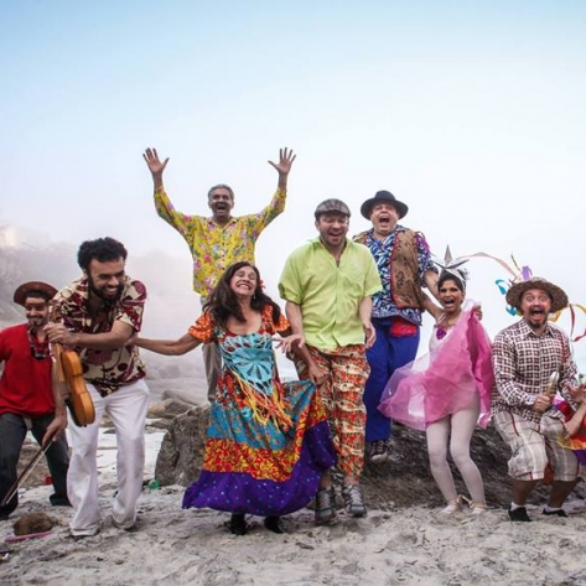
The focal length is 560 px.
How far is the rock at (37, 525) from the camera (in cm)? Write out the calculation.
Opposite edges: (12, 527), (57, 521)
Real size: about 33.8 cm
Size in pixels = sqrt((57 - 12)^2 + (527 - 521)^2) = 45 px
Distance from the camera = focal length * real size / size in pixels = 560 * 33.8 / 45 = 420.6 cm
